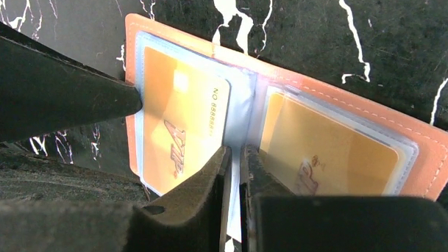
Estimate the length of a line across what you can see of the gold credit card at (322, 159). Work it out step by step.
True span ≈ 5.3 cm
Opposite edges: (263, 130), (384, 190)
Span in pixels = sqrt((384 - 263)^2 + (190 - 130)^2) = 135 px
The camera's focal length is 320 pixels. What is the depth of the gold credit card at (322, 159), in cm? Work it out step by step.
Distance = focal length * true span / span in pixels = 320 * 5.3 / 135 = 12.6 cm
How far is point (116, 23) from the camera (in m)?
0.174
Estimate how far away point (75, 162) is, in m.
0.260
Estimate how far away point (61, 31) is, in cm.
20.5
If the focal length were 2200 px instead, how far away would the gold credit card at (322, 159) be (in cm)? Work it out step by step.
Distance = focal length * true span / span in pixels = 2200 * 5.3 / 135 = 86.4 cm
